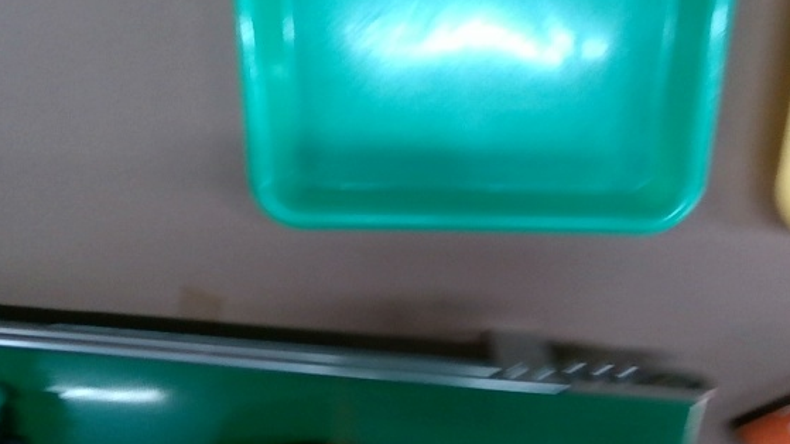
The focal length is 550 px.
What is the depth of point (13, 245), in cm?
35.4
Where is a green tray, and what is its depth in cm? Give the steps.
Location: (489, 82)
Opposite edges: (243, 85), (720, 85)
Size in pixels = 720 − 243 = 477 px
Real size ≈ 25.0 cm
Depth = focal length × real size ÷ size in pixels = 550 × 25.0 ÷ 477 = 28.8 cm
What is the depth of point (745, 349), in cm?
34.9
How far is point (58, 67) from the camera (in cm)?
31.7
